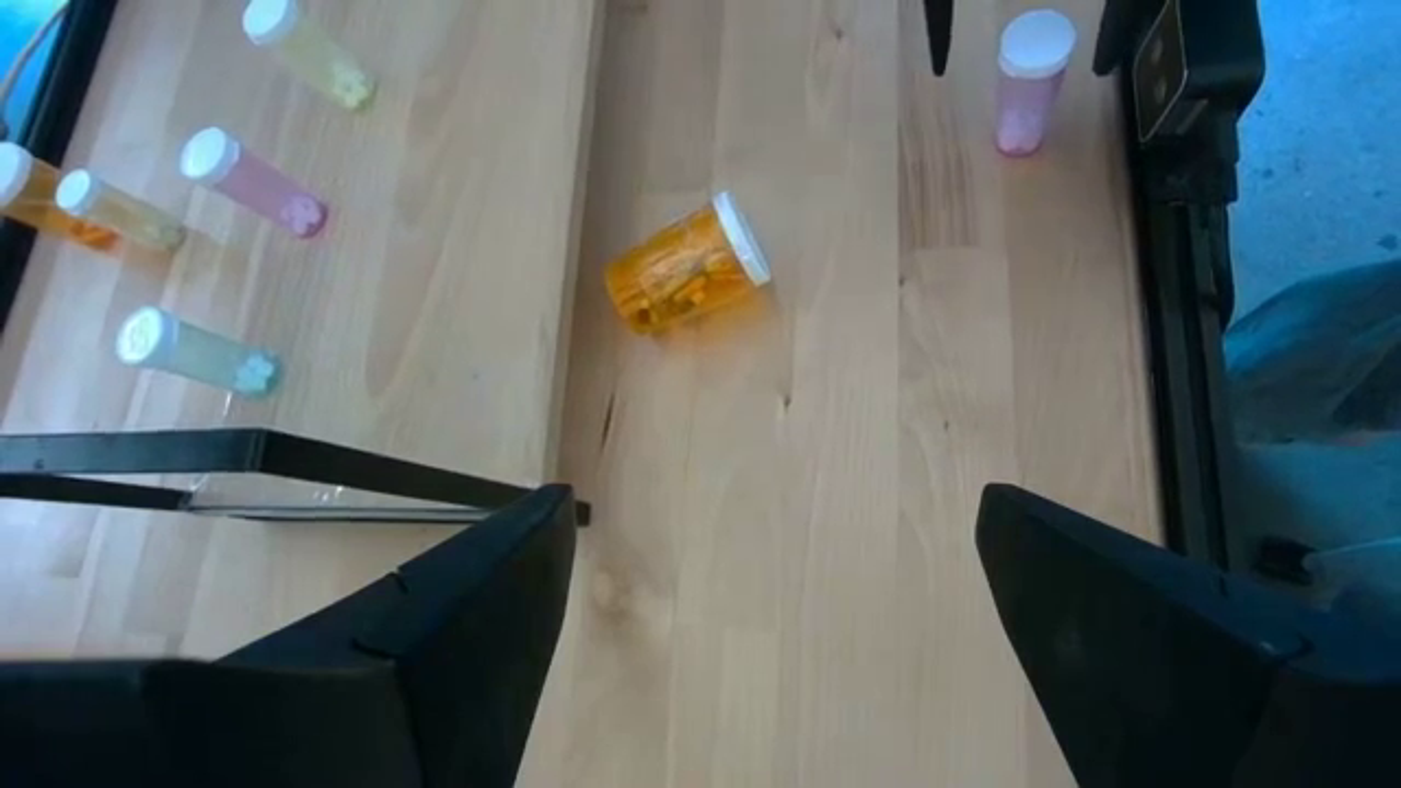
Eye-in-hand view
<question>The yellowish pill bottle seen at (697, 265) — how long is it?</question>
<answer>In the real world, the longest dimension of the yellowish pill bottle seen at (697, 265) is about 6.9 centimetres.</answer>
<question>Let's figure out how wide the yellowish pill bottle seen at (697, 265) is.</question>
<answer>The true width of the yellowish pill bottle seen at (697, 265) is 4.1 centimetres.</answer>
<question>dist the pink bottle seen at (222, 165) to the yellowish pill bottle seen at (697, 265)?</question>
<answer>The vector from the pink bottle seen at (222, 165) to the yellowish pill bottle seen at (697, 265) has a length of 22.4 centimetres.</answer>
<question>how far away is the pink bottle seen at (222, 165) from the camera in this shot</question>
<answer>From where the picture was taken, the pink bottle seen at (222, 165) is about 32.2 centimetres away.</answer>
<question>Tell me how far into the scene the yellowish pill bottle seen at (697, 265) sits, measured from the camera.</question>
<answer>The camera sees the yellowish pill bottle seen at (697, 265) at a depth of 31.3 centimetres.</answer>
